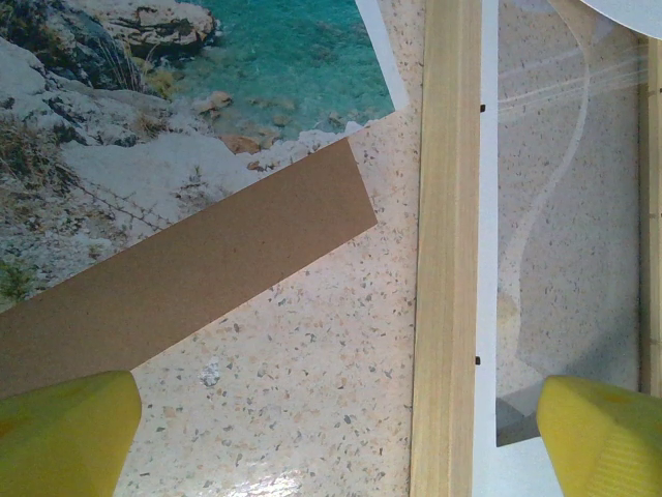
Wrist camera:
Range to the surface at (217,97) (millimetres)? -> Maybe 154 millimetres.
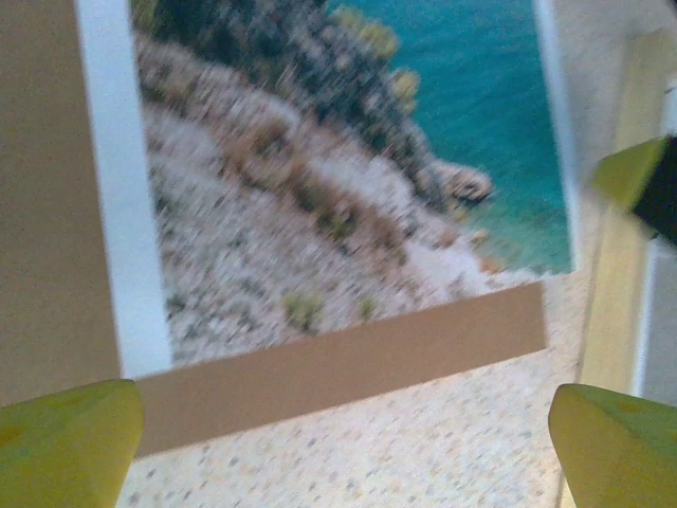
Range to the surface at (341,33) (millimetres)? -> Maybe 202 millimetres.
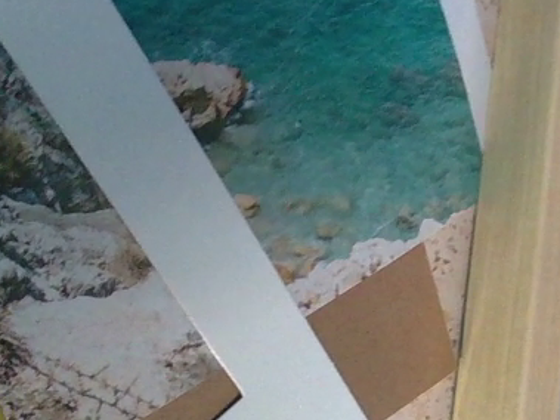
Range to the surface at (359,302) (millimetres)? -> Maybe 165 millimetres.
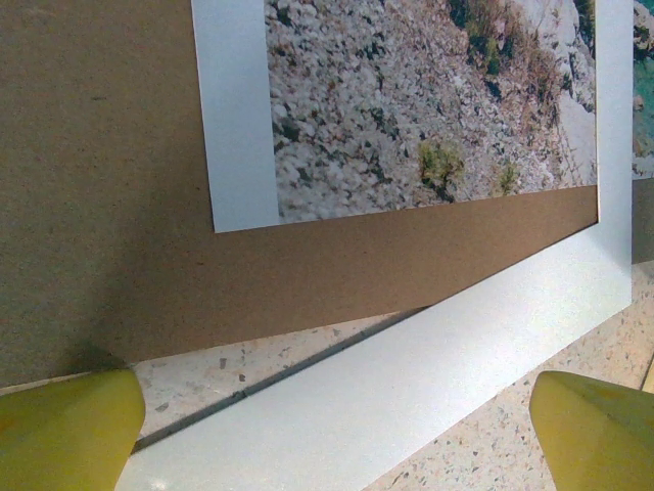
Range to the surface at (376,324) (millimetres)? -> Maybe 124 millimetres.
